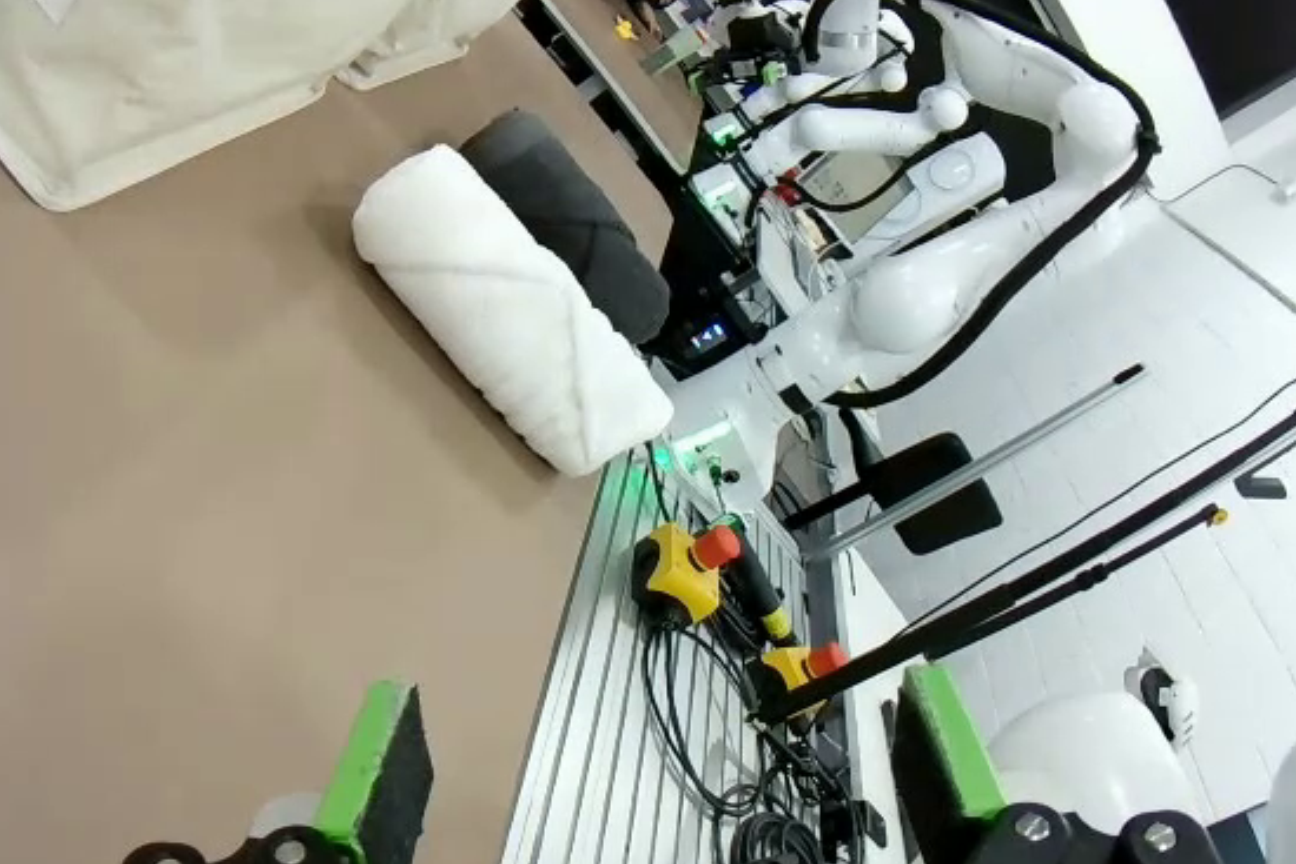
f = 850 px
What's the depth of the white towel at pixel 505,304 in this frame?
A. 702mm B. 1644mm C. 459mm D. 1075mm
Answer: C. 459mm
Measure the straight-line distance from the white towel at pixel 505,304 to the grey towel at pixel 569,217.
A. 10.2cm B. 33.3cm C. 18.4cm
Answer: C. 18.4cm
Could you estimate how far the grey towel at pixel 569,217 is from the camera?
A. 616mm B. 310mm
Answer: A. 616mm
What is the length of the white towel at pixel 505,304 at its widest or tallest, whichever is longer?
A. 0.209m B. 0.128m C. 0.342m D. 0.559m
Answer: A. 0.209m
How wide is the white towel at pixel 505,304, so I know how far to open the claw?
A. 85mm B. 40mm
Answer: A. 85mm
